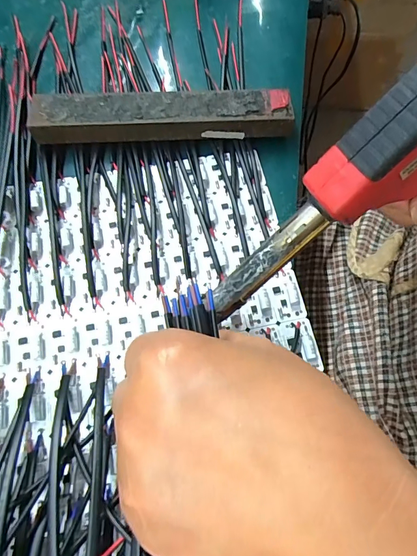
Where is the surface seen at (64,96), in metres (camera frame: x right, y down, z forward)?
(-0.105, -0.133, 0.281)

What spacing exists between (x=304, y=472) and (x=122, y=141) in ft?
0.840

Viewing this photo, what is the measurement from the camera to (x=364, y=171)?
5.92 inches

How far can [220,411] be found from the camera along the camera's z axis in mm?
120

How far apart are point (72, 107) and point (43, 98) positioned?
22 mm

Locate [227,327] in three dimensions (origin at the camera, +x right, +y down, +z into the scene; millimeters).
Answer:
(13, 31, 232)

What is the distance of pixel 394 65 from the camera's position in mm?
1136

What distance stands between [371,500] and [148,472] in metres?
0.068

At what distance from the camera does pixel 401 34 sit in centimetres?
99.7

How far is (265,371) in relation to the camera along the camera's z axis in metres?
0.130

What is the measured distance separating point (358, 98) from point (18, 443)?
1364 millimetres

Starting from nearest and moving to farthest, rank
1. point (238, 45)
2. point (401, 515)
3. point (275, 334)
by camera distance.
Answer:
1. point (401, 515)
2. point (275, 334)
3. point (238, 45)

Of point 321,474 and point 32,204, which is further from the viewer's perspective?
point 32,204

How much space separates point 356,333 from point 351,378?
0.039 m

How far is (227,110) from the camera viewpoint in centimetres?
27.1

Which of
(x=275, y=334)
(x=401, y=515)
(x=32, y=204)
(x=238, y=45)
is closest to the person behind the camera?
(x=401, y=515)

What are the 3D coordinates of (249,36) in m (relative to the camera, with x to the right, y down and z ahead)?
(0.039, -0.223, 0.337)

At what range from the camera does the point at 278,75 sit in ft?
1.052

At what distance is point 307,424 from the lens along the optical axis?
11.5 cm

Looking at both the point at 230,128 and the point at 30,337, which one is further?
the point at 230,128

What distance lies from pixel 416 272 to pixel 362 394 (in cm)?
10.8

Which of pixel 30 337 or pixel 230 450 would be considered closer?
pixel 230 450

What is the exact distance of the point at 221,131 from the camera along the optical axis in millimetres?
279
